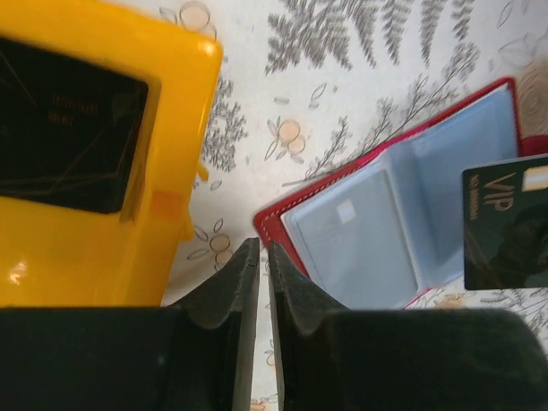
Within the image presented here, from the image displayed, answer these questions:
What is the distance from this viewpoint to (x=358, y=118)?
0.17 m

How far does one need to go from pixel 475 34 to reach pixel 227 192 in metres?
0.15

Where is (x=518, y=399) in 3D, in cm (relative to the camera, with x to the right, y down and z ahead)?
(2.1, 1.6, 2.9)

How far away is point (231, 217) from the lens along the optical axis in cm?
16.4

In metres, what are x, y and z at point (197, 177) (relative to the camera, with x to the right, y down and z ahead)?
(-0.033, -0.012, 0.153)

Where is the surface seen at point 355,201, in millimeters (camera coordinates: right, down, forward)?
(40, -2, 176)

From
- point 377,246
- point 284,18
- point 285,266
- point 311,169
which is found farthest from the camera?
point 377,246

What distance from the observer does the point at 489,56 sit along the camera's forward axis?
18.3cm

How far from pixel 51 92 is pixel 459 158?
0.19 meters

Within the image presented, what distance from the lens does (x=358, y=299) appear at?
20.0 centimetres

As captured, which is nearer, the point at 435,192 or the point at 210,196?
the point at 210,196

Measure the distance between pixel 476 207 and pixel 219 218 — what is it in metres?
0.11

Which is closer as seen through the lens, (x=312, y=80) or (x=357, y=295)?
(x=312, y=80)

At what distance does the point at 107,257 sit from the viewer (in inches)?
5.64

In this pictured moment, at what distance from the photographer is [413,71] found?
6.73 inches

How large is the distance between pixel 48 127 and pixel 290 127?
9.5 centimetres

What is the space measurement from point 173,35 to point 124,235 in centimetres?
9.8

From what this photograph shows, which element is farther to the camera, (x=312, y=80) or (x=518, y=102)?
(x=518, y=102)

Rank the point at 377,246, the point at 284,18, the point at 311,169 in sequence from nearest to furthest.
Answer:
the point at 284,18 < the point at 311,169 < the point at 377,246

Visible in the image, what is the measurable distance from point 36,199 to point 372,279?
0.17 metres

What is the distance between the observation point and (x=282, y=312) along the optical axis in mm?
81

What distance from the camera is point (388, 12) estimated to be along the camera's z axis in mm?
157

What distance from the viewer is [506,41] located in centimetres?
18.4
